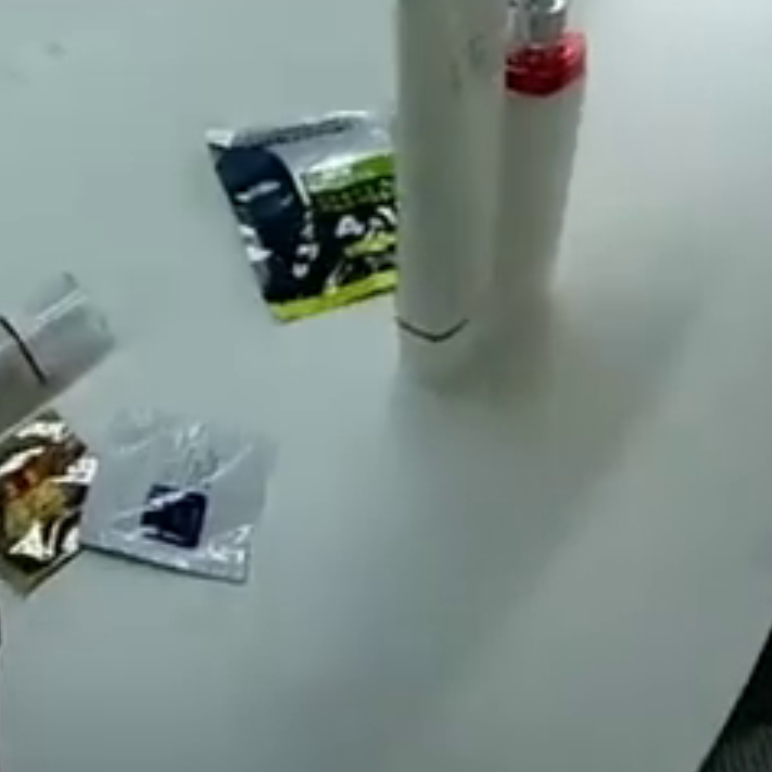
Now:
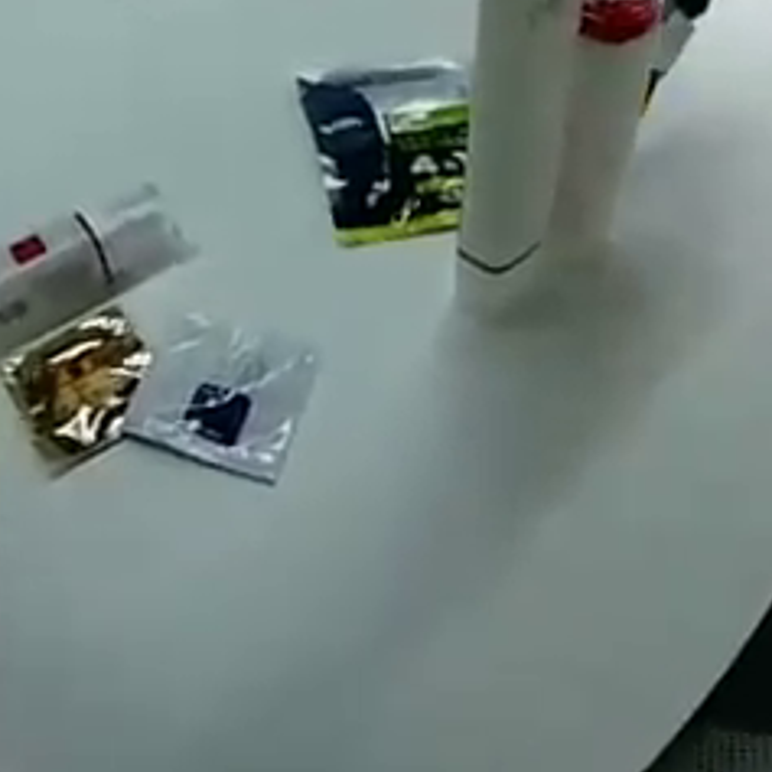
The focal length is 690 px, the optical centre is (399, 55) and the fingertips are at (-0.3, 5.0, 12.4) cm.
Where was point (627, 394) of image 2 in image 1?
[591, 450]
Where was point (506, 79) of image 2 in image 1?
[434, 142]
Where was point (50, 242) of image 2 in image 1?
out of view
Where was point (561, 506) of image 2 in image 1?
[541, 583]
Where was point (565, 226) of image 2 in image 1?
[506, 287]
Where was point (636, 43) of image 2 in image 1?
[563, 93]
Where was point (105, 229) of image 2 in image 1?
[30, 331]
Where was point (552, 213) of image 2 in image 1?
[492, 276]
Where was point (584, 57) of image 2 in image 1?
[512, 111]
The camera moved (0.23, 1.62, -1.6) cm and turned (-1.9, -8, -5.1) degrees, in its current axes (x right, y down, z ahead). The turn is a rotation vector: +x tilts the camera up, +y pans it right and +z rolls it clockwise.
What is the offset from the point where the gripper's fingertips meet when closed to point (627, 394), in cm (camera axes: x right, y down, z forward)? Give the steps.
Same point in image 1: (591, 450)
Lens distortion: too large to triangulate
Estimated depth ≈ 23.8 cm
Right of the camera ≈ 9.0 cm
Down from the camera ≈ 13.4 cm
From the fingertips = (right, down, depth) - fingertips = (9.0, 13.4, 23.8) - (-0.3, 5.0, 12.4) = (9.3, 8.4, 11.4) cm
Between the fingers? no
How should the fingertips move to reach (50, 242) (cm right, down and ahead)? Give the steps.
Same point in image 1: out of view, so can't triangulate
Estimated depth ≈ 26.5 cm
Right of the camera ≈ -15.2 cm
Down from the camera ≈ 8.2 cm
From the fingertips = (right, down, depth) - fingertips = (-15.2, 8.2, 26.5) - (-0.3, 5.0, 12.4) = (-14.9, 3.2, 14.1) cm
Between the fingers? no
